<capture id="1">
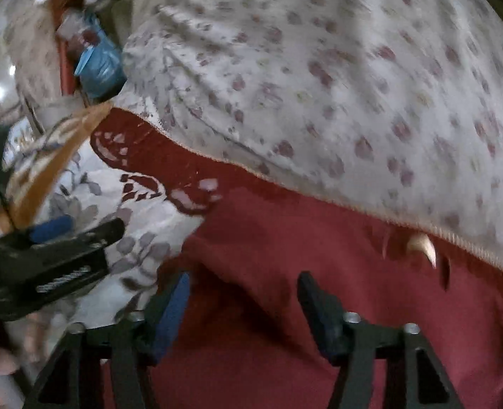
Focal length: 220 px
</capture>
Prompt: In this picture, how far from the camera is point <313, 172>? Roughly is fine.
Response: 289 millimeters from the camera.

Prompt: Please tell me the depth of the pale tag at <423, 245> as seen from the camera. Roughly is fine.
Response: About 173 millimeters.

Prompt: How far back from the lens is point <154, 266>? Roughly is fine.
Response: About 196 millimeters from the camera.

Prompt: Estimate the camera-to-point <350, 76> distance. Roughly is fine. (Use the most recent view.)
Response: Around 228 millimeters.

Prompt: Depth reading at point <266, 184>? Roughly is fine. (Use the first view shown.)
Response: Roughly 315 millimeters.

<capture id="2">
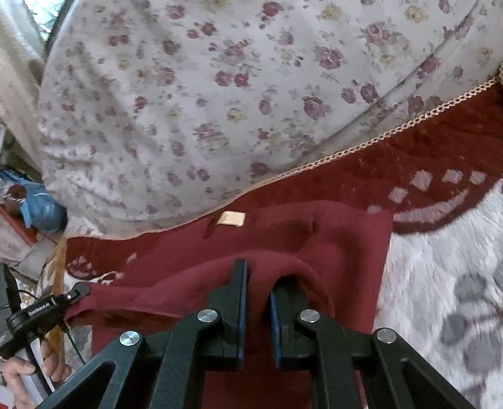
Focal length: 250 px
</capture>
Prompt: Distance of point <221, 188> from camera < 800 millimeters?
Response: Yes.

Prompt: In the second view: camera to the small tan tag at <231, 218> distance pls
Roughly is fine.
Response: 323 millimeters or so.

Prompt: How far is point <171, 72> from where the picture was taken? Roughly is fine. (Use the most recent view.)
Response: Around 324 millimeters.

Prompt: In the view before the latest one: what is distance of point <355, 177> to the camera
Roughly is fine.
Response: Depth: 258 millimeters.

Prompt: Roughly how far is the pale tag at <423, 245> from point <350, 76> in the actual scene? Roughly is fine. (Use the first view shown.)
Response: Approximately 223 millimeters.

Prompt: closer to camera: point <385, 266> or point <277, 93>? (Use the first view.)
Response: Closer: point <385, 266>

